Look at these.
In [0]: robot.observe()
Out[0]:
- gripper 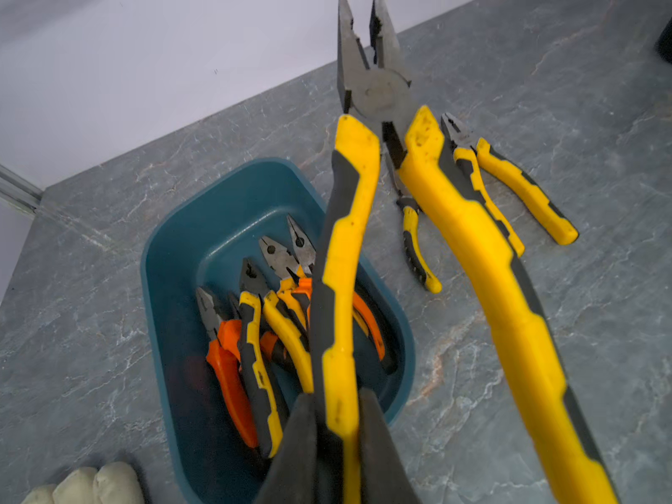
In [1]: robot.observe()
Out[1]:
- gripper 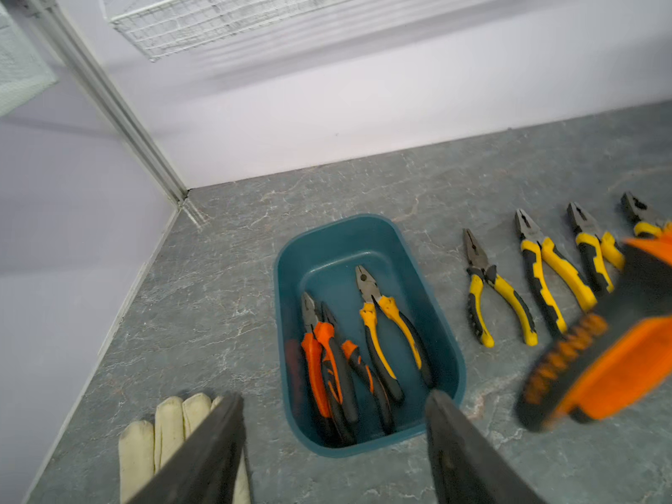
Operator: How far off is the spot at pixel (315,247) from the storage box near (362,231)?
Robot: 2.7 inches
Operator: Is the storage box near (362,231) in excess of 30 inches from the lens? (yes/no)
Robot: No
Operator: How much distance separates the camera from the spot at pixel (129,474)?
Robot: 11.6 inches
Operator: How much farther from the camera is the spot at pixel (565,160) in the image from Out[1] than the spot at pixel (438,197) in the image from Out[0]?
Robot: 14.9 inches
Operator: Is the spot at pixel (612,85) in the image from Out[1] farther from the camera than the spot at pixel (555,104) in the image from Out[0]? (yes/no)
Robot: Yes
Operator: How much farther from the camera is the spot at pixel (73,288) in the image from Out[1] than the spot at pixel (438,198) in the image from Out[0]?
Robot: 14.4 inches
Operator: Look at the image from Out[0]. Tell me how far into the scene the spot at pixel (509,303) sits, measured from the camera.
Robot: 2.8 inches
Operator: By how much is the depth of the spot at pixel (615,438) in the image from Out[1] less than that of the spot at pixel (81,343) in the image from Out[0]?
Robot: 2.3 inches
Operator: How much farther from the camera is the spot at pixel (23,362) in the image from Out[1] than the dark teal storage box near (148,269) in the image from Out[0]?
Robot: 5.2 inches
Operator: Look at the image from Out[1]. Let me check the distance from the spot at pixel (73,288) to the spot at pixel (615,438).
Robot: 27.3 inches
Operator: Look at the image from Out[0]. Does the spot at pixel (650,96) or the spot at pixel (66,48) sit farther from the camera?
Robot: The spot at pixel (66,48)
